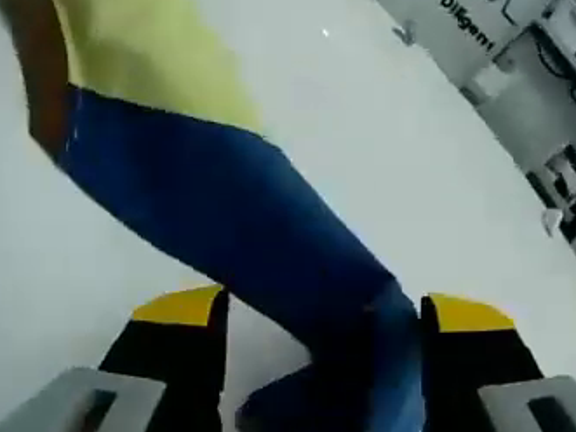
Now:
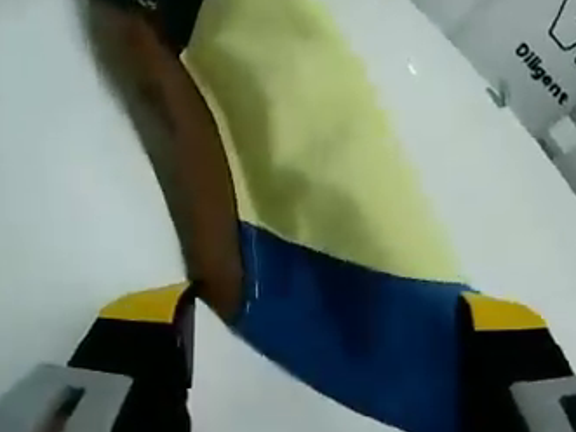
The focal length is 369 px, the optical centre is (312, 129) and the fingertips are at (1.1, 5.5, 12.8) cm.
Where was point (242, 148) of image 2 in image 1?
[76, 35]
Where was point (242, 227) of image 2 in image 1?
[71, 89]
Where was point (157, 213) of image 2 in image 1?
[17, 98]
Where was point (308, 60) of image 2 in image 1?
out of view
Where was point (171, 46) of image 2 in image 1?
out of view
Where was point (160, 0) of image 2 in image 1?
out of view
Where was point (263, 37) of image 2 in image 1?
out of view
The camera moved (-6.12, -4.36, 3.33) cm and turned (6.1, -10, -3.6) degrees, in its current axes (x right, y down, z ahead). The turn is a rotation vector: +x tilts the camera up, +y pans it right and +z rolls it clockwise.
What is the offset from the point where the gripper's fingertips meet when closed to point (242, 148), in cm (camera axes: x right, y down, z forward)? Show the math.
Same point in image 1: (76, 35)
Lens distortion: too large to triangulate
Depth ≈ 16.1 cm
Right of the camera = (x - centre x) · depth / focal length = (242 - 312) · 16.1 / 369 = -3.1 cm
Down from the camera = (y - centre y) · depth / focal length = (148 - 129) · 16.1 / 369 = 0.8 cm
From the fingertips = (right, down, depth) - fingertips = (-3.1, 0.8, 16.1) - (1.1, 5.5, 12.8) = (-4.2, -4.7, 3.3) cm
Is that point where the fingertips would close? no
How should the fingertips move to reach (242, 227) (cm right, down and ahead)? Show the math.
Same point in image 1: (71, 89)
Lens distortion: too large to triangulate
Depth ≈ 14.8 cm
Right of the camera ≈ -2.9 cm
Down from the camera ≈ 4.1 cm
From the fingertips = (right, down, depth) - fingertips = (-2.9, 4.1, 14.8) - (1.1, 5.5, 12.8) = (-4.0, -1.4, 2.0) cm
Is that point where the fingertips would close? no
